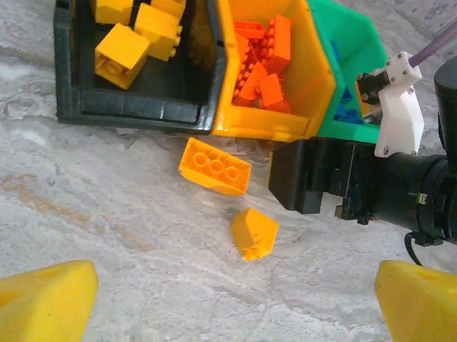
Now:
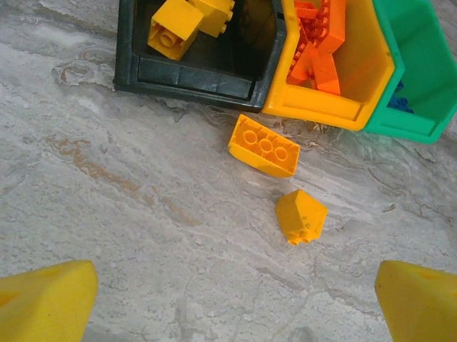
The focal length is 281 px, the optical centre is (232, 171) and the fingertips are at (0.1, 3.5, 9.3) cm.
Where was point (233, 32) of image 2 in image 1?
[184, 54]
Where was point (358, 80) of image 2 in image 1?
[305, 97]
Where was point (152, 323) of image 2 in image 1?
out of view
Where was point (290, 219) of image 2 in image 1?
[243, 237]
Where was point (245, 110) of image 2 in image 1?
[194, 133]
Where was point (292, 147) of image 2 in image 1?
[243, 165]
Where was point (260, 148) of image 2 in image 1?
[211, 170]
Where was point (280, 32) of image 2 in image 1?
[220, 59]
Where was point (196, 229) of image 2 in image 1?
[149, 253]
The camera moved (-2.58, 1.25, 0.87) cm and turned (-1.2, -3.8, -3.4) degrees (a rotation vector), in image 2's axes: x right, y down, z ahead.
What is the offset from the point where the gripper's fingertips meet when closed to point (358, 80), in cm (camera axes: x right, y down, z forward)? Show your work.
Same point in image 1: (305, 97)
Lens distortion: small
Without the rotation = (305, 97) rotated by (1.2, 3.8, 3.4) degrees = (330, 94)
Disparity in x = 330 − 358 = -28 px
Pixels from centre = 330 − 232 = 98 px
Depth = (focal length × move right − pixels from centre × move ahead) / disparity = (281 × (-2.58) − 98 × 0.87) / (-28) = (-724.98 − 85.26) / (-28) = -810.24 / (-28) = 28.9 cm
Right of the camera ≈ 13.2 cm
Down from the camera ≈ -9.4 cm
Offset = (right, down, depth) − fingertips = (13.2, -9.4, 28.9) − (0.1, 3.5, 9.3) = (13.1, -12.9, 19.6) cm
If I closed now, would that point be between the fingertips? no
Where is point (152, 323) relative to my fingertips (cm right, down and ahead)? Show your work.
Same point in image 1: out of view, so can't triangulate
Estimated depth ≈ 18.3 cm
Right of the camera = (x − centre x) × depth / focal length = (152 − 232) × 18.3 / 281 = -5.2 cm
Down from the camera = (y − centre y) × depth / focal length = (323 − 171) × 18.3 / 281 = 9.9 cm
Offset = (right, down, depth) − fingertips = (-5.2, 9.9, 18.3) − (0.1, 3.5, 9.3) = (-5.3, 6.4, 9.0) cm
If I closed now, would that point be between the fingertips? no
